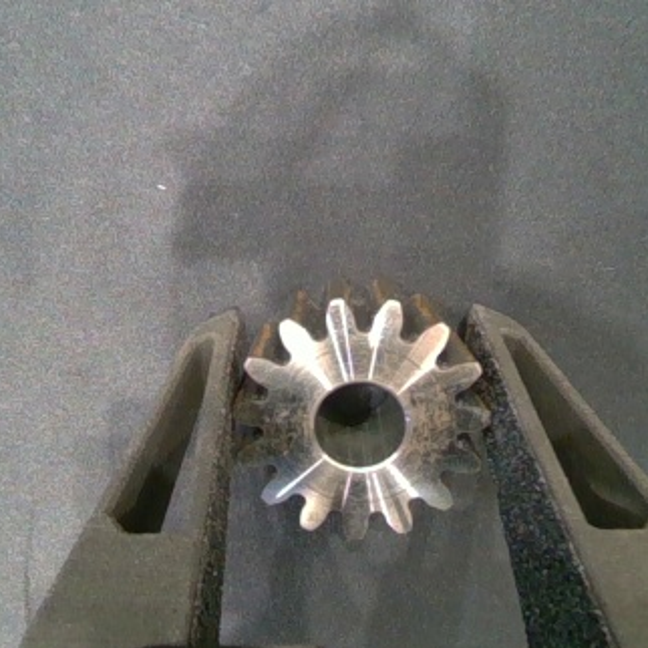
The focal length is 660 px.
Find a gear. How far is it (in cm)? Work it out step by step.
Location: (359, 419)
Edges: (253, 416), (482, 421)
Span in pixels = √((482 − 253)² + (421 − 416)²) = 229 px
Real span ≈ 3.7 cm
Depth = focal length × real span ÷ span in pixels = 660 × 3.7 ÷ 229 = 10.7 cm
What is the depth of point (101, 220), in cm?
12.5
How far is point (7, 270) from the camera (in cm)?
13.0
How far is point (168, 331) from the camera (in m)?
0.131
